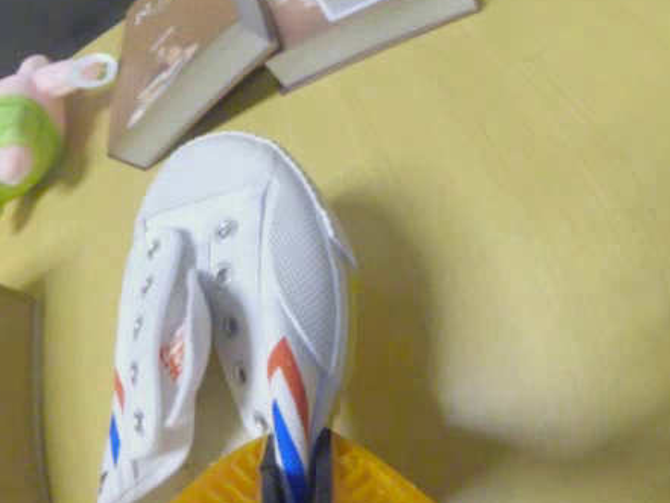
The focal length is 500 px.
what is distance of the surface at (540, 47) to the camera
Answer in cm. 27.8 cm
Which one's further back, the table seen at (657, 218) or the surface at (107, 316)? the surface at (107, 316)
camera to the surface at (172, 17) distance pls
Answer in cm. 38.2 cm
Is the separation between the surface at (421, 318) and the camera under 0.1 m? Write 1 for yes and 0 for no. 0
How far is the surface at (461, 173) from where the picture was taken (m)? 0.273 m
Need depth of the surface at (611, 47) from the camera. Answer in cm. 25.7 cm
